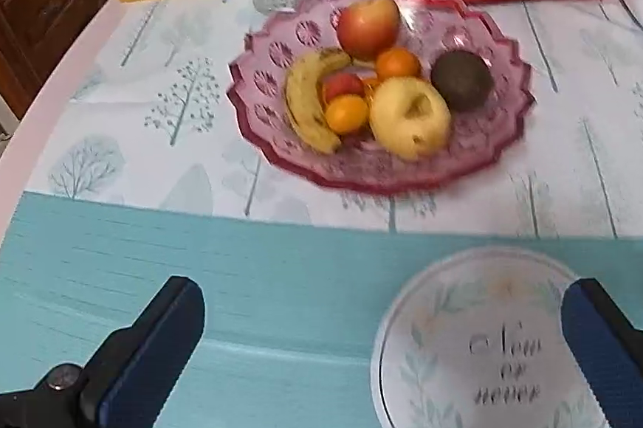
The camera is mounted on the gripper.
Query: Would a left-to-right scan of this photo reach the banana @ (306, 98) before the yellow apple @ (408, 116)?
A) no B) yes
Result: B)
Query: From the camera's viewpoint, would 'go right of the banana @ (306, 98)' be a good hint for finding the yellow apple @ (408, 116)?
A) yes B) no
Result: A)
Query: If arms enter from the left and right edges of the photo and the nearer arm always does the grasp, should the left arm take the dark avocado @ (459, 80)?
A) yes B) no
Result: B)
